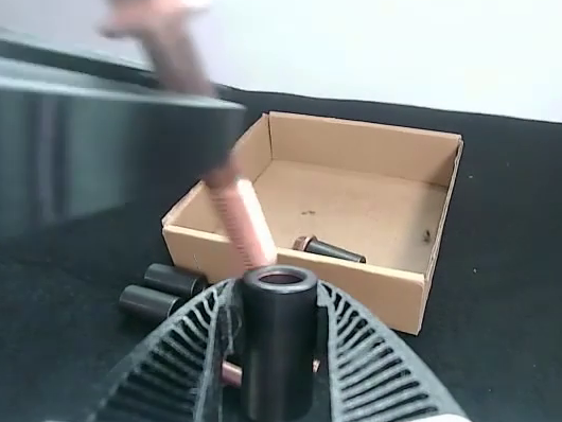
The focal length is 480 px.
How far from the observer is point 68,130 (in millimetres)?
76

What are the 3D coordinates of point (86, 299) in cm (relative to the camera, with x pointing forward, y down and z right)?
(32.2, 5.9, -12.9)

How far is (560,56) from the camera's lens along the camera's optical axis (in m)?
0.414

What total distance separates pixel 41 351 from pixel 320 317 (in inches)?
9.15

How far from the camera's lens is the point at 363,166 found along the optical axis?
392 mm

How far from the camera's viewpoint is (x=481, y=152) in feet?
1.373

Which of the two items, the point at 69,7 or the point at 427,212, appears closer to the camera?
the point at 427,212

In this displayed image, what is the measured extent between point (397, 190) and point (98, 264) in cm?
23.2

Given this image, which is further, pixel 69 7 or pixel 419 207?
pixel 69 7

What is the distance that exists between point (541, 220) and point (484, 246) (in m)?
0.053

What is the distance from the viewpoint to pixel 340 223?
35.4 centimetres

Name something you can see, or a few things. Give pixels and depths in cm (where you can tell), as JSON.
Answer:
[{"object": "black sleeve", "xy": [279, 336], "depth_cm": 11.8}, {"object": "box", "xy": [401, 284], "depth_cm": 24.7}, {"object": "bolt", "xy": [233, 205]}]

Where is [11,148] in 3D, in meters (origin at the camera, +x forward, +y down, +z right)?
(0.071, -0.009, -0.039)

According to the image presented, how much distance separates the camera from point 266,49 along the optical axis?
50.5 centimetres

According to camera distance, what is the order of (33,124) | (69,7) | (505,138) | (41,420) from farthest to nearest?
(69,7) > (505,138) > (41,420) > (33,124)

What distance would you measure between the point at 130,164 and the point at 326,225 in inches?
10.78

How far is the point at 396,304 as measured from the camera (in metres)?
0.256

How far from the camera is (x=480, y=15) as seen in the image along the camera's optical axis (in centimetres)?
41.7
